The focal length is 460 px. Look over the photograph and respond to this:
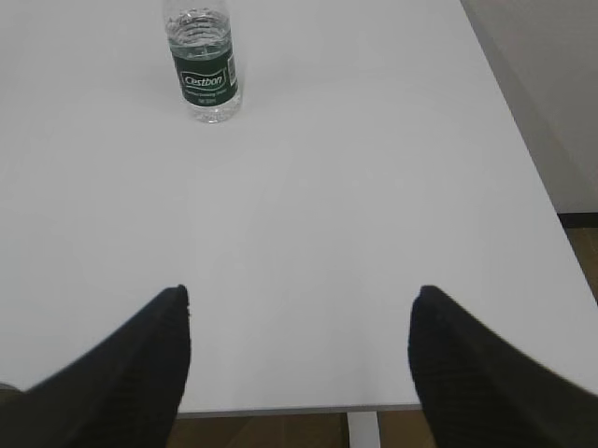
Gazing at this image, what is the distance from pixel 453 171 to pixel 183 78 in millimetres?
261

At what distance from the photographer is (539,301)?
34.6 cm

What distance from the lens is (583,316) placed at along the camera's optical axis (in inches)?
13.38

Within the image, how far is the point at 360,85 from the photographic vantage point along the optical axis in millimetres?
499

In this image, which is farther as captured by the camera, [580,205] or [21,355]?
[580,205]

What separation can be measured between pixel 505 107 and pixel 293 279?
0.970 ft

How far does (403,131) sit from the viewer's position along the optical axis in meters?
0.457

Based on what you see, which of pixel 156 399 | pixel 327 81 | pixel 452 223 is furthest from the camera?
pixel 327 81

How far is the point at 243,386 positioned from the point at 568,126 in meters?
0.851

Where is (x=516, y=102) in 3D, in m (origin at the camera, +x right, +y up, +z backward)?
(0.395, 0.193, -0.849)

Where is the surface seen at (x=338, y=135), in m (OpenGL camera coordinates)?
(0.037, 0.071, -0.453)

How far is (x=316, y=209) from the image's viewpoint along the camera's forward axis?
15.65 inches

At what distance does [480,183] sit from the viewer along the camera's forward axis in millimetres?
416

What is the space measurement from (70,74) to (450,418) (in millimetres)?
534

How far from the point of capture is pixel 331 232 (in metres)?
0.383

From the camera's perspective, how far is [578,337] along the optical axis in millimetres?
330

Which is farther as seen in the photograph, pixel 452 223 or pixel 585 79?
pixel 585 79

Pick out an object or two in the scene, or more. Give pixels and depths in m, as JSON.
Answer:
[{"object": "bottle", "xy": [204, 63], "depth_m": 0.400}]
